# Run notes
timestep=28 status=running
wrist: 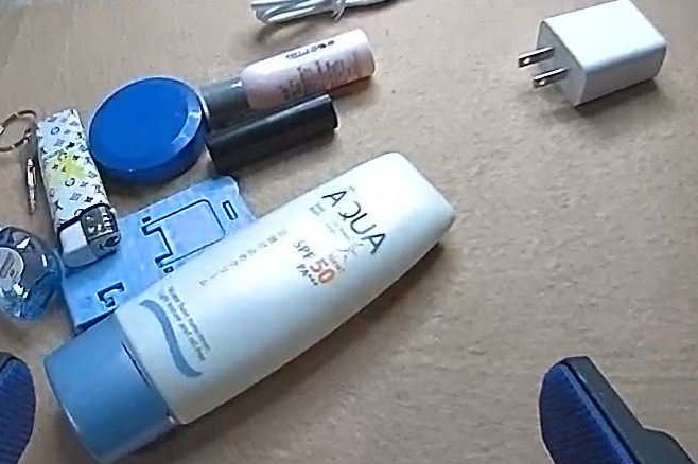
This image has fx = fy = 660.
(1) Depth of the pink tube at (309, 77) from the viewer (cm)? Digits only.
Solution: 26.4
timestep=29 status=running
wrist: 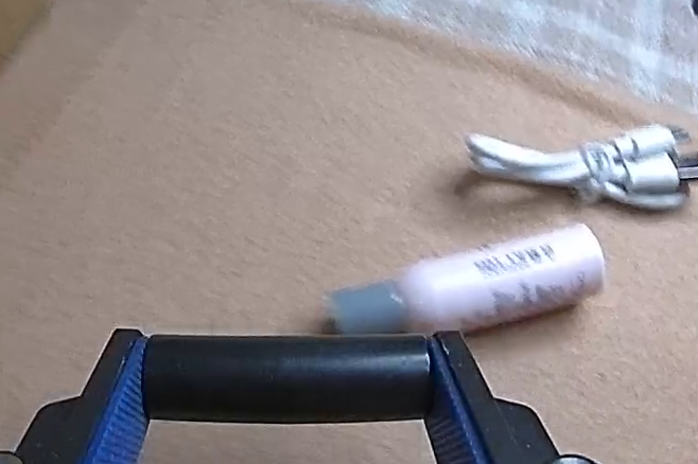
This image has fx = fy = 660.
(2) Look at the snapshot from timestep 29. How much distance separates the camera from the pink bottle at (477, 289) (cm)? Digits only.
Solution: 15.7
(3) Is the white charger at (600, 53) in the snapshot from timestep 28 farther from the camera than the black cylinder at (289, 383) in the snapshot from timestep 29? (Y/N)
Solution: Y
